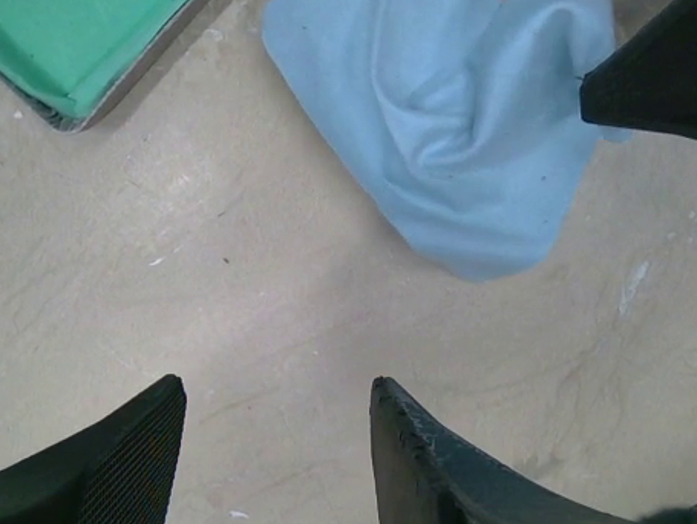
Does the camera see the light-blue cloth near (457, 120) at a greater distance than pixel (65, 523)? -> Yes.
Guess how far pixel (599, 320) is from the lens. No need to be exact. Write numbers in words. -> Twenty-five centimetres.
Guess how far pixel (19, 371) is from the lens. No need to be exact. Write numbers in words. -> Twenty-three centimetres.
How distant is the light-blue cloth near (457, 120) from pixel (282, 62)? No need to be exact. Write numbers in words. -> Six centimetres.
